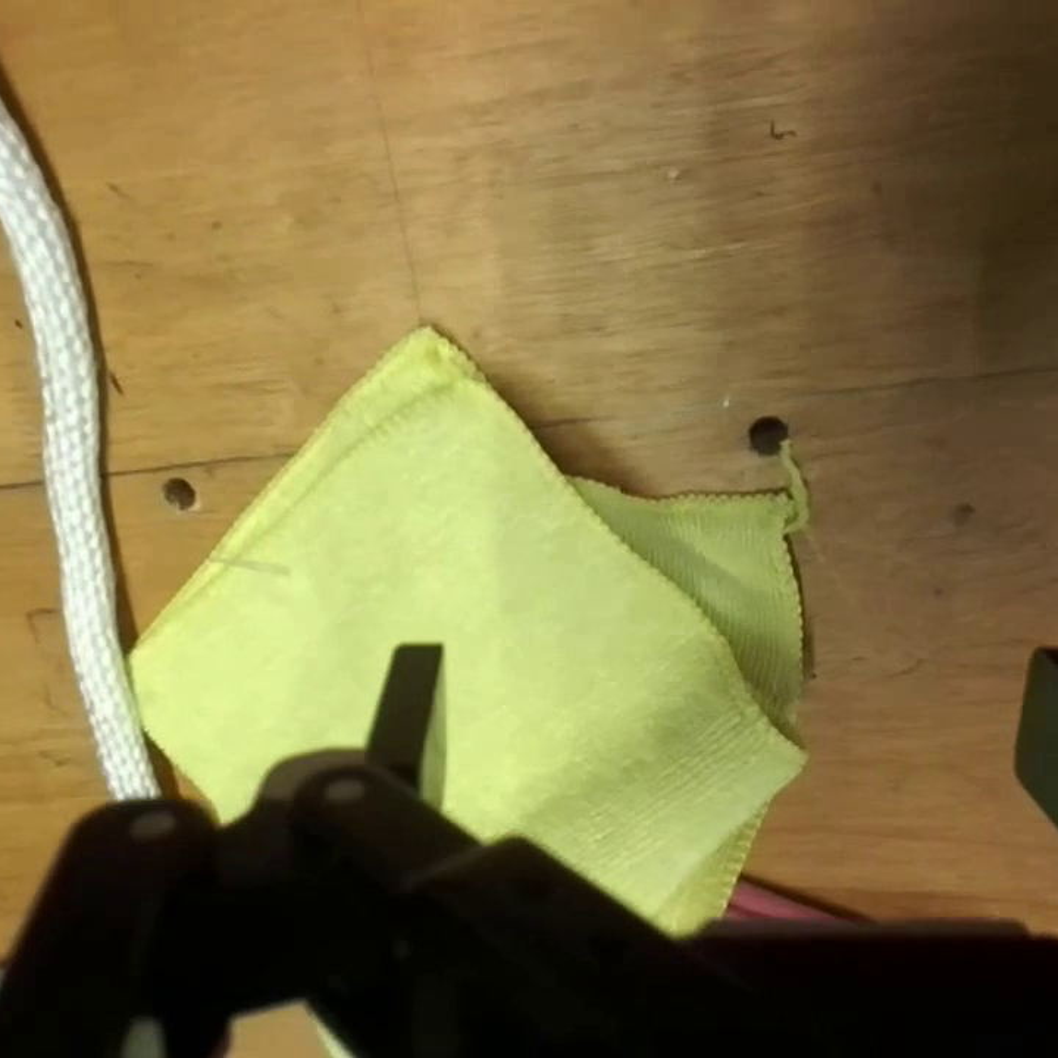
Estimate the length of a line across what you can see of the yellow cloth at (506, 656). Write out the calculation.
Actual span ≈ 15.9 cm
Edge pixels: (231, 530), (783, 783)
Span in the image = sqrt((783 - 231)^2 + (783 - 530)^2) = 607 px
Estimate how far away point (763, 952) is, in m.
0.092
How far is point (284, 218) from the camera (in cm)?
26.5
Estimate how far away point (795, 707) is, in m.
0.273
